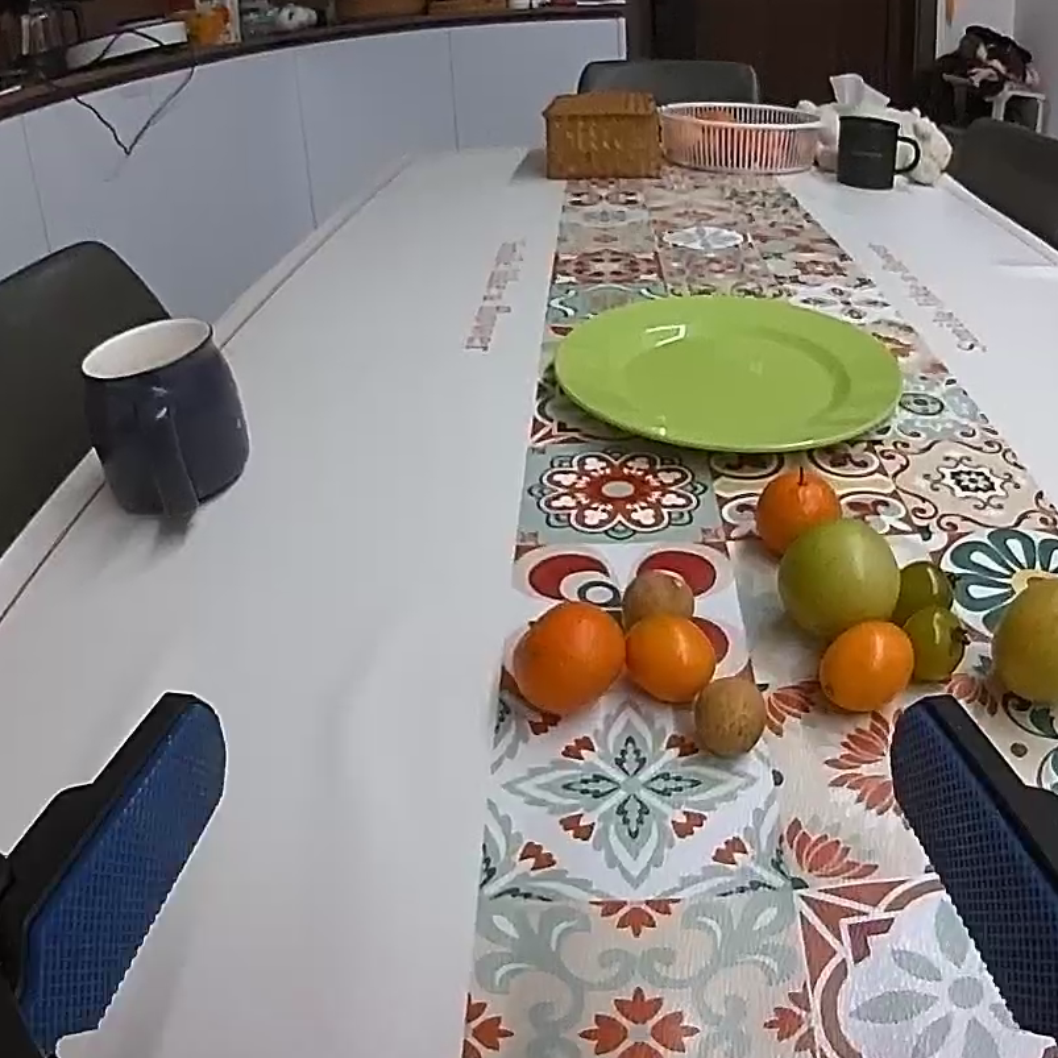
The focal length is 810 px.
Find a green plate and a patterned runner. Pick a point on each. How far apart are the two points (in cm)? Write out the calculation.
Green plate: at (738, 376), depth ≈ 51.4 cm
Patterned runner: at (738, 1029), depth ≈ 18.5 cm
Gap in the image plane ≈ 22.9 cm
Depth gap = 51.4 − 18.5 = 32.9 cm
Straight-line distance = √(gap in the image plane² + depth gap²) = √(22.9² + 32.9²) = 40.1 cm
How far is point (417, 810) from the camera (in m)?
0.26
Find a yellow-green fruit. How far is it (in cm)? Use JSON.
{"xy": [1053, 637], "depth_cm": 25.4}
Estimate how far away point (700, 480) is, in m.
0.42
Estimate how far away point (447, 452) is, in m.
0.46
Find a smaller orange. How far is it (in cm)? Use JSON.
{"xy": [870, 660], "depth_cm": 27.2}
